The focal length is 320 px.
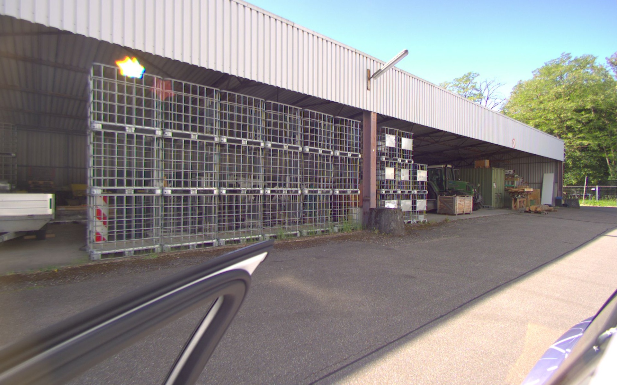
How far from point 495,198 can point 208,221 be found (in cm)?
2165

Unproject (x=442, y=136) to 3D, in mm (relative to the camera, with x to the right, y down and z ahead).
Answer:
(8937, -3285, 20610)

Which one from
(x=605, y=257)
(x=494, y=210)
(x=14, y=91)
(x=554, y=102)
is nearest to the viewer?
(x=605, y=257)

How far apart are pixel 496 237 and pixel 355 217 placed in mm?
4187

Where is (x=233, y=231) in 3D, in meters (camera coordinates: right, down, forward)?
(-1.73, 1.01, 7.79)

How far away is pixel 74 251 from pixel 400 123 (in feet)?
57.3

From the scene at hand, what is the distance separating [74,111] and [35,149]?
156 inches

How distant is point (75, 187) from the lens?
50.2 ft

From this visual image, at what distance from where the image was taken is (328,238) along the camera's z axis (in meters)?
8.70

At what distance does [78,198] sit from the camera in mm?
15332

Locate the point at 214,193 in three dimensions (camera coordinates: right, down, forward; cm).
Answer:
(-200, 9, 710)

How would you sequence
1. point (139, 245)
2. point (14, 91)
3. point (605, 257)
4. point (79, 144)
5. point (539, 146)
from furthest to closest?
1. point (539, 146)
2. point (79, 144)
3. point (14, 91)
4. point (605, 257)
5. point (139, 245)

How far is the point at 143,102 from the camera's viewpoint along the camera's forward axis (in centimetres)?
615

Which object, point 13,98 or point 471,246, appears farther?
point 13,98

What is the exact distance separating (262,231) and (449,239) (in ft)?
17.0

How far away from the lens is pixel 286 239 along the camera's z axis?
8.30 m

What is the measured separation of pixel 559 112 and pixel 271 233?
44213 mm

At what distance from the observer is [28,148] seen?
16.0m

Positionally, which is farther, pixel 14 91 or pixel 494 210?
pixel 494 210

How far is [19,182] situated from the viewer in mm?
14363

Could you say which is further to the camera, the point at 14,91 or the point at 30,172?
the point at 30,172

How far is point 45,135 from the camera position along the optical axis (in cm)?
1640

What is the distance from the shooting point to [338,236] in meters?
8.99
